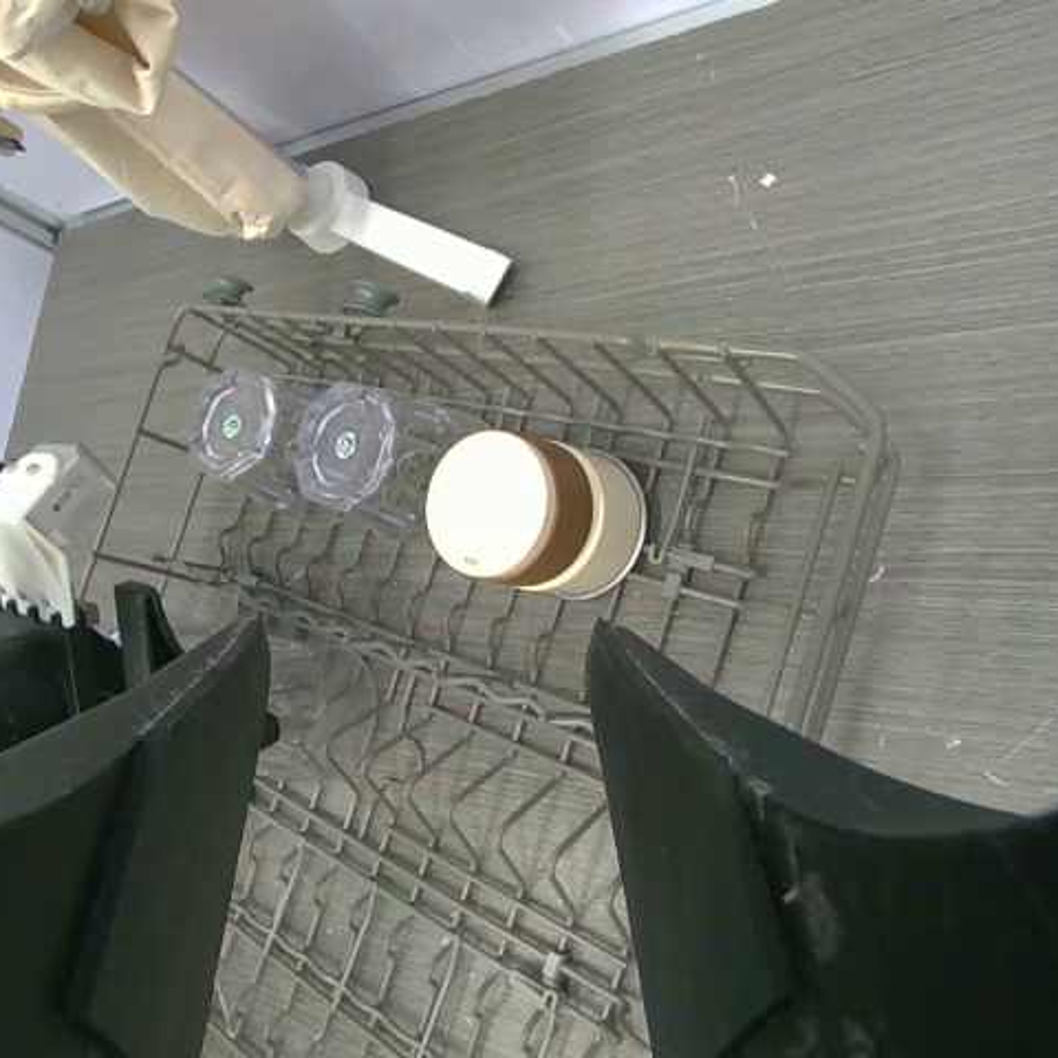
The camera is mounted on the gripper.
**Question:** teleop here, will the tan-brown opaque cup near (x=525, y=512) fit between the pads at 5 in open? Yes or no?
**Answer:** Yes

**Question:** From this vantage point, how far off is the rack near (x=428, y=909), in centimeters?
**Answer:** 45 cm

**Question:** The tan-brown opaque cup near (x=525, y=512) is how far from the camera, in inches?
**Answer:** 14 in

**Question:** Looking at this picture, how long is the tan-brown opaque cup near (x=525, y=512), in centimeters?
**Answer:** 10 cm

